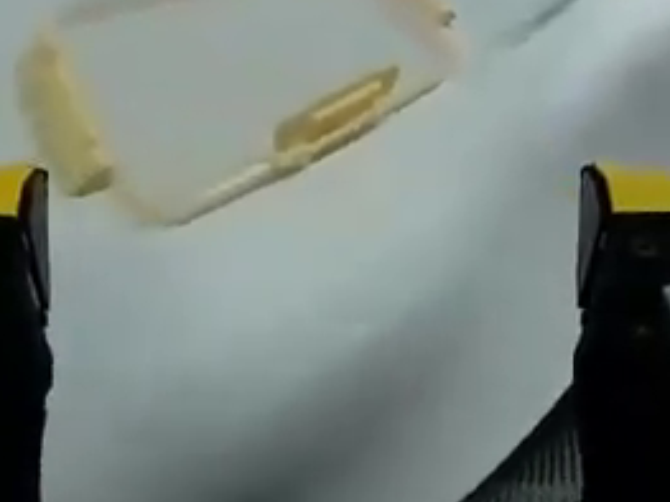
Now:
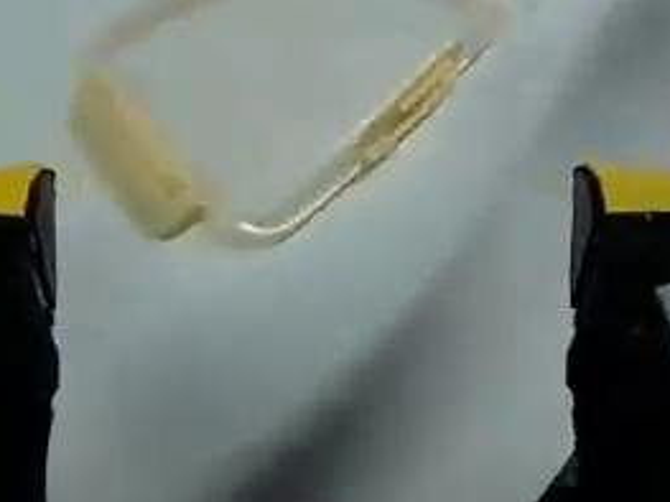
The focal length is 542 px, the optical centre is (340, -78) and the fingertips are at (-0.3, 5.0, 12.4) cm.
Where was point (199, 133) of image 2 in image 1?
[128, 110]
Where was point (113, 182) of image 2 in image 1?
[40, 136]
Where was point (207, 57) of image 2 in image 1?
[152, 46]
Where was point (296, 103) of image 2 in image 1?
[226, 101]
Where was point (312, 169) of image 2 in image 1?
[226, 164]
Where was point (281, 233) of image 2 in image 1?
[184, 215]
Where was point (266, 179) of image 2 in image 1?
[180, 165]
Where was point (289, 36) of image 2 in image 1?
[234, 41]
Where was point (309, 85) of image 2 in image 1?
[243, 87]
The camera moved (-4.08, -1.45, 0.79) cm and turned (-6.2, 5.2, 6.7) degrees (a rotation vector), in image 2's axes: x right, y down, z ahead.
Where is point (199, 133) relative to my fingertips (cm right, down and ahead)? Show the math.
Same point in image 1: (128, 110)
Lens distortion: too large to triangulate
Estimated depth ≈ 18.4 cm
Right of the camera ≈ -5.2 cm
Down from the camera ≈ 7.8 cm
Offset = (right, down, depth) - fingertips = (-5.2, 7.8, 18.4) - (-0.3, 5.0, 12.4) = (-4.9, 2.8, 6.0) cm
Would closing now pinch that exact spot? no
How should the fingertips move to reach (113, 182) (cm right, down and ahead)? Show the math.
Same point in image 1: (40, 136)
Lens distortion: too large to triangulate
Estimated depth ≈ 16.1 cm
Right of the camera ≈ -7.9 cm
Down from the camera ≈ 9.0 cm
Offset = (right, down, depth) - fingertips = (-7.9, 9.0, 16.1) - (-0.3, 5.0, 12.4) = (-7.6, 4.0, 3.7) cm
Would closing now pinch that exact spot? no
